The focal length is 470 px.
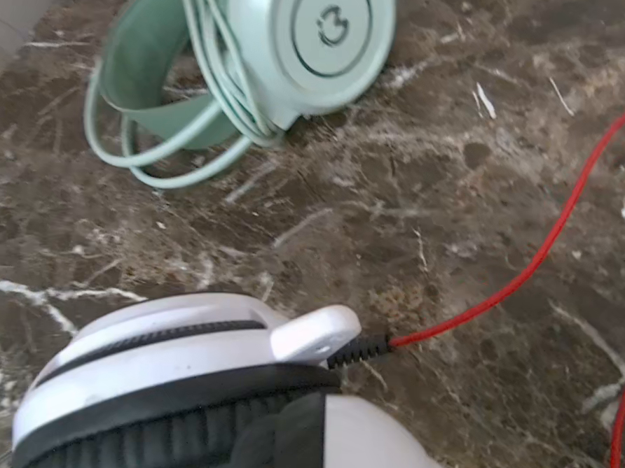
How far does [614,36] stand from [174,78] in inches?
12.51

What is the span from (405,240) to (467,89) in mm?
100

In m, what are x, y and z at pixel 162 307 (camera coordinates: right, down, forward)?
(-0.038, 0.019, 0.130)

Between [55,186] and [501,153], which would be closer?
[501,153]

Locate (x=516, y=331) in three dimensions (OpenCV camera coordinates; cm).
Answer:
(9.8, 4.4, 21.1)

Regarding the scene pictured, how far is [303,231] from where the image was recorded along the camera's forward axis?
292 millimetres

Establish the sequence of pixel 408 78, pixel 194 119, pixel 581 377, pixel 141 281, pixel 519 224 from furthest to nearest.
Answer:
pixel 141 281, pixel 408 78, pixel 194 119, pixel 519 224, pixel 581 377

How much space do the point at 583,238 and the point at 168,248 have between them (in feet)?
0.836

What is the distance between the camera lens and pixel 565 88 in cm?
25.6

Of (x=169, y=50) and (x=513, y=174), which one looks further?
(x=169, y=50)

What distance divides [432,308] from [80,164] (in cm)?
31.2

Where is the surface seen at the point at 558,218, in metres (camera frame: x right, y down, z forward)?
(0.126, -0.007, 0.225)

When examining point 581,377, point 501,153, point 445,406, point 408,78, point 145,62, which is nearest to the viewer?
point 581,377

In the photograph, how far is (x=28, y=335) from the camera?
353 millimetres

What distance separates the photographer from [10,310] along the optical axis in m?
0.371

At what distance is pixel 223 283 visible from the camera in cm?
30.1

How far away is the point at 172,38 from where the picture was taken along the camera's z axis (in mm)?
401

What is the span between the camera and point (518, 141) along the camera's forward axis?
25.4cm

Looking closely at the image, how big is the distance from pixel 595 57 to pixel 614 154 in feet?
0.205

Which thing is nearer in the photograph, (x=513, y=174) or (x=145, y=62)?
(x=513, y=174)

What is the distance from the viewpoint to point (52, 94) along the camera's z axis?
475 mm

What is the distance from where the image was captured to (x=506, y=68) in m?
0.279

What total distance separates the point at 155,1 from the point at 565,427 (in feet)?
1.243
